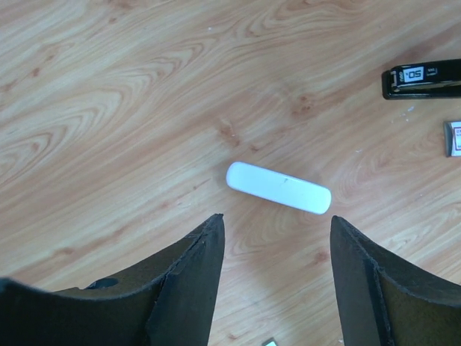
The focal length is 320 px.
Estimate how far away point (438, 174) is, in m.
0.375
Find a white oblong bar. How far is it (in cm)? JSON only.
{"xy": [281, 188], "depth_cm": 31.0}
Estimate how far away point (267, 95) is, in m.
0.358
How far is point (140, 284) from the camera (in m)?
0.071
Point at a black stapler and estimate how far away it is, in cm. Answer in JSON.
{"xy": [459, 78], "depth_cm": 32.3}
